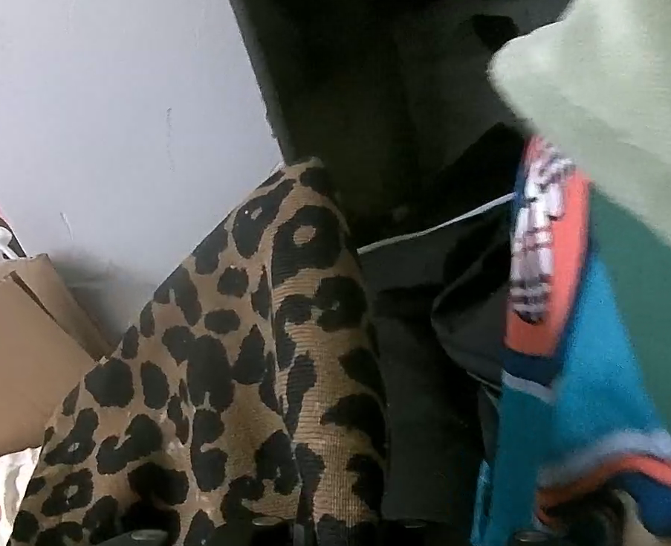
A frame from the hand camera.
Question: Determine whether the surface at (16, 232) is positioned at a distance of less than 80 centimeters from the camera.
Answer: yep

Question: Determine whether the surface at (405, 259) is positioned at a distance of less than 20 centimeters from the camera.
Answer: nope

Question: Determine whether the surface at (115, 110) is positioned at a distance of less than 20 centimeters from the camera.
Answer: nope

